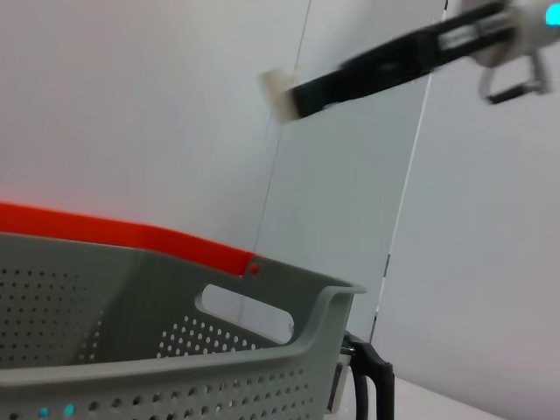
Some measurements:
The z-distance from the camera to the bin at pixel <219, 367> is 254 millimeters.
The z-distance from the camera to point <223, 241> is 626 millimeters.
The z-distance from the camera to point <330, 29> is 708 millimeters.
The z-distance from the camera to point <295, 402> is 324 millimeters.
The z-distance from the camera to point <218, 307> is 645 millimeters.
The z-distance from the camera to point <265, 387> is 295 millimeters.
